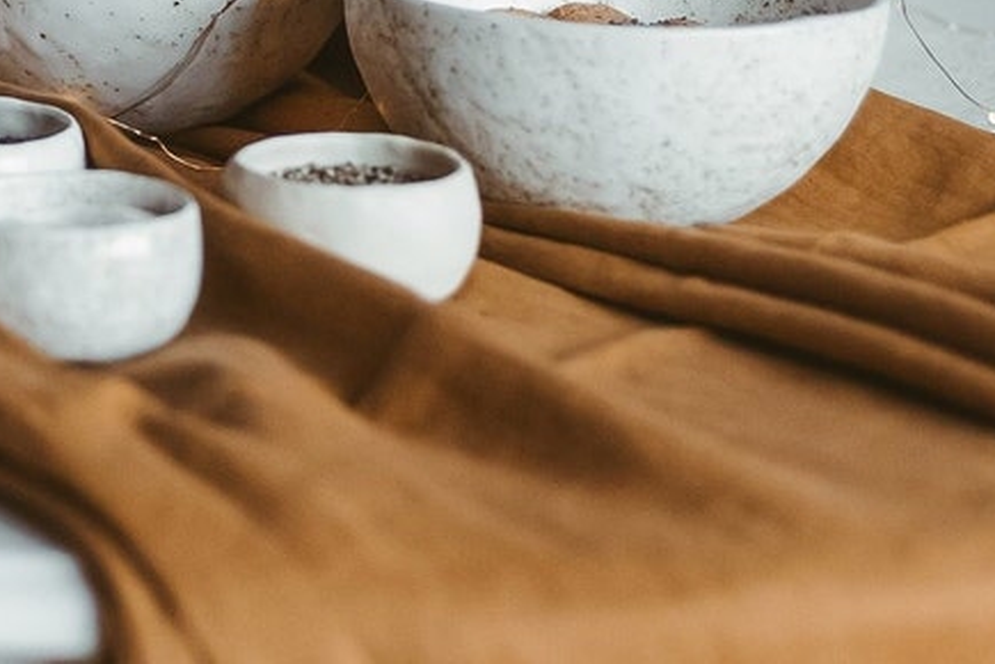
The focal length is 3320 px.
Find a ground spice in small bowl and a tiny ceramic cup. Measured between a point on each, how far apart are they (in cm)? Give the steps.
Ground spice in small bowl: at (351, 175), depth: about 105.9 cm
Tiny ceramic cup: at (74, 257), depth: about 98.5 cm
Offset across the image: about 8.4 cm
Depth offset = 105.9 - 98.5 = 7.4 cm
Total distance = sqrt(offset across the image^2 + depth offset^2) = sqrt(8.4^2 + 7.4^2) = 11.2 cm
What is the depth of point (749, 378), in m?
1.01
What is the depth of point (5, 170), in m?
1.05
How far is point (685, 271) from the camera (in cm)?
105.4
